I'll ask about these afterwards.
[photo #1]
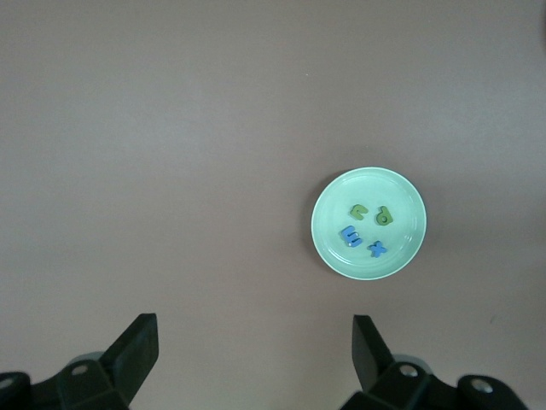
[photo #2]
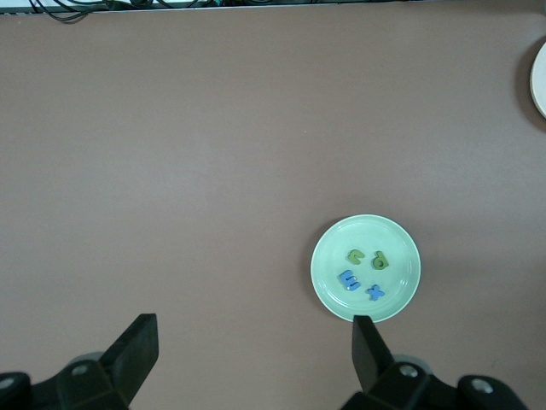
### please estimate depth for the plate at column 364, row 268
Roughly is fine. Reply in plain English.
The range from the camera to the plate at column 364, row 268 is 62 cm.

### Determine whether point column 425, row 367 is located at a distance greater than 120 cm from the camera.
No.

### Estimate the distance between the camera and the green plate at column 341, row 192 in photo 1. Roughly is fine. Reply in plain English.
From where the picture was taken, the green plate at column 341, row 192 in photo 1 is about 58 cm away.

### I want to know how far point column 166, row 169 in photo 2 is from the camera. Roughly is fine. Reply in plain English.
The depth of point column 166, row 169 in photo 2 is 63 cm.

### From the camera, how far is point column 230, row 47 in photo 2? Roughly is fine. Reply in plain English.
Point column 230, row 47 in photo 2 lies at roughly 62 cm from the camera.

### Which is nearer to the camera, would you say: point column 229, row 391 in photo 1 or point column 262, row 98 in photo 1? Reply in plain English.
Of point column 229, row 391 in photo 1 and point column 262, row 98 in photo 1, nearest the camera position is point column 262, row 98 in photo 1.

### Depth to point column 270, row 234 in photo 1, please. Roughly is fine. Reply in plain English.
Looking through the camera, point column 270, row 234 in photo 1 is about 60 cm away.

